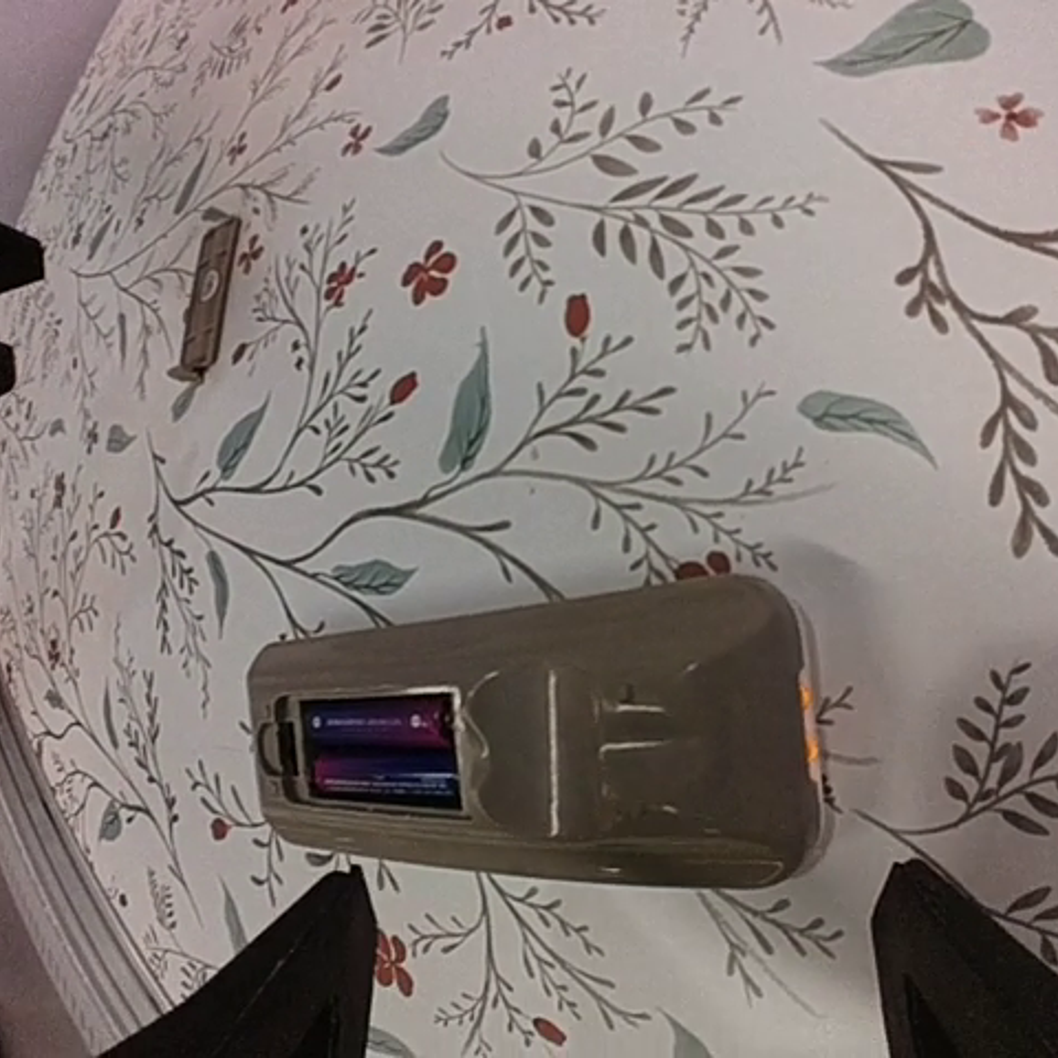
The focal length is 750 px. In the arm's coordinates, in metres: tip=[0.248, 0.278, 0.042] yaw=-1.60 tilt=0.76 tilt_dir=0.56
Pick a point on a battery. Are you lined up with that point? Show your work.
Battery: at (413, 721)
Spot straight below the gripper: (673, 882)
Error right in the picture ~ -0.050 m
Error up in the picture ~ 0.025 m
Picture right, in the arm's axes = (cos(yaw), sin(yaw)) = (cos(-1.60), sin(-1.60)) = (-0.029, -1.000)
Picture up, in the arm's axes = (-sin(yaw), cos(yaw)) = (1.000, -0.029)
Move = error right * picture right + error up * picture up = -0.050 * (-0.029, -1.000) + 0.025 * (1.000, -0.029) = (0.026, 0.049) m
Target = tip + move = (0.248, 0.278) + (0.026, 0.049) = (0.274, 0.327) m
Length of the move = sqrt(0.026**2 + 0.049**2) = 0.055 m
Lined up (within 0.02 m)? 0.055 >= 0.02, so no
